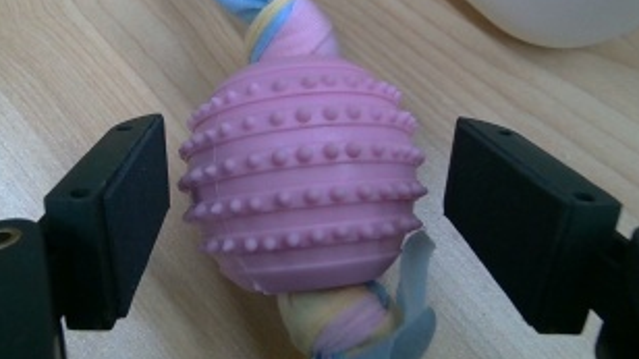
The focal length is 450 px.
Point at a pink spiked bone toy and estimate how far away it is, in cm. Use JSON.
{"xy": [299, 154], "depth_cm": 7.2}
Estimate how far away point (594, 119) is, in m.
0.15
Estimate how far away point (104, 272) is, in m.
0.07
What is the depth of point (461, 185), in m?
0.09
